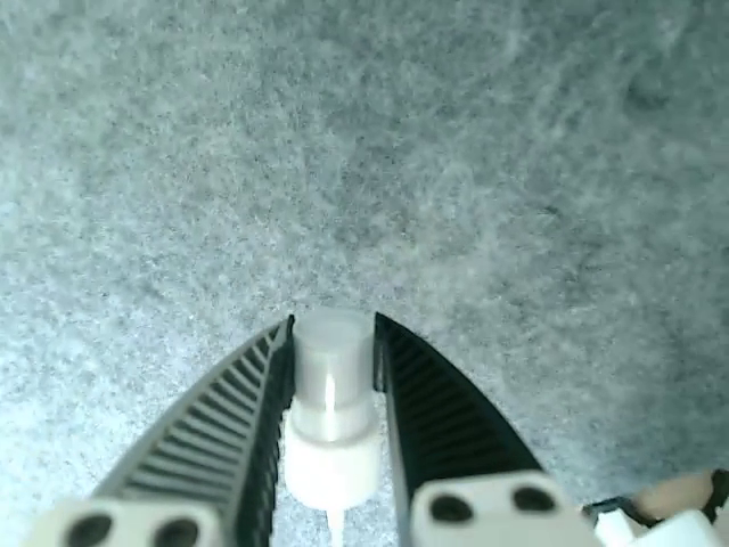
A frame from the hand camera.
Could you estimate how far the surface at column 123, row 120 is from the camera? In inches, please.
Around 6.7in.
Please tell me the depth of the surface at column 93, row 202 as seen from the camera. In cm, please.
Around 18.2cm.
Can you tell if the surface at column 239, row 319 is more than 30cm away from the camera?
No.
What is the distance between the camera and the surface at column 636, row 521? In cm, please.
Around 20.9cm.
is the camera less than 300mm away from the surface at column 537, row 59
Yes.
